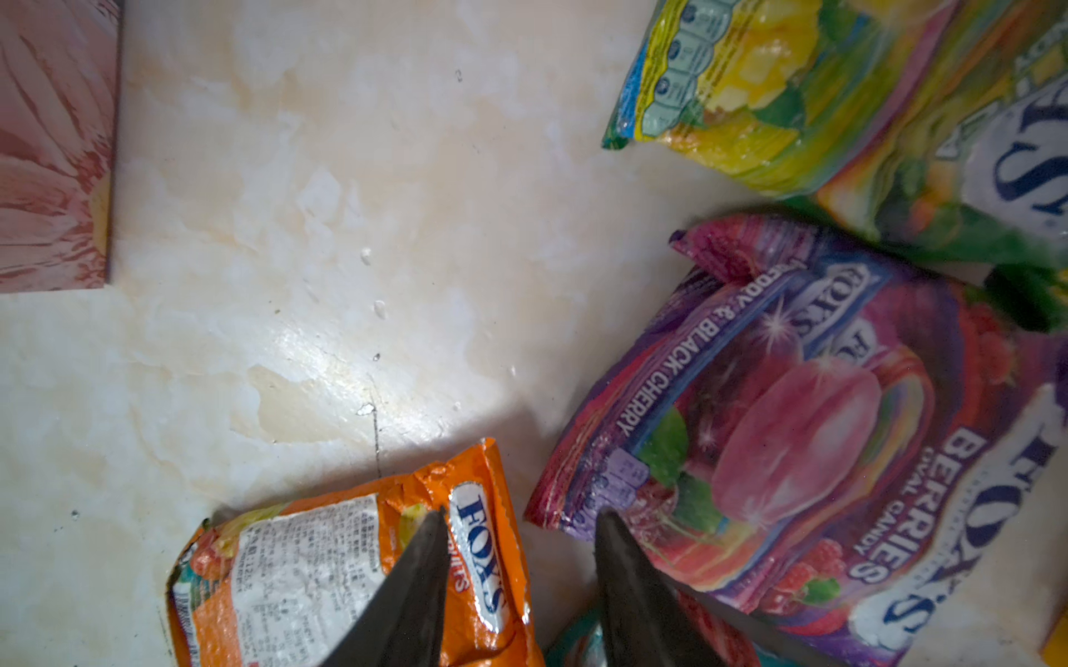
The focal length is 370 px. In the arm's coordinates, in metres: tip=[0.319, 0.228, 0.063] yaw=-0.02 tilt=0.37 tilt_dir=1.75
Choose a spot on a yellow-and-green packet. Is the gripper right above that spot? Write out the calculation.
Yellow-and-green packet: at (810, 98)
Going straight down, the gripper lands at: (524, 439)
Error right in the image ≈ 0.073 m
Error up in the image ≈ 0.101 m
Image right, in the arm's axes = (cos(yaw), sin(yaw)) = (cos(-0.02), sin(-0.02)) = (1.000, -0.020)
Image up, in the arm's axes = (-sin(yaw), cos(yaw)) = (0.020, 1.000)
Move = error right * image right + error up * image up = 0.073 * (1.000, -0.020) + 0.101 * (0.020, 1.000) = (0.075, 0.100) m
Target = tip + move = (0.319, 0.228) + (0.075, 0.100) = (0.394, 0.328) m
Distance to move = sqrt(0.075^2 + 0.100^2) = 0.125 m
Lined up (within 0.02 m)? 0.125 >= 0.02, so no
